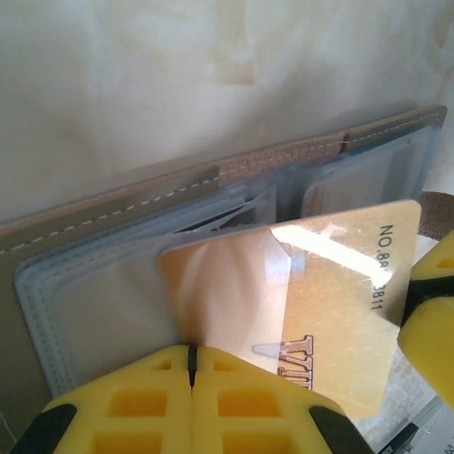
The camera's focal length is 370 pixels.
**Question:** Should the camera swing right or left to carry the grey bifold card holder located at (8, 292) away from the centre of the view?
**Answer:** right

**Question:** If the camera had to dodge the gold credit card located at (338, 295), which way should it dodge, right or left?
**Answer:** left

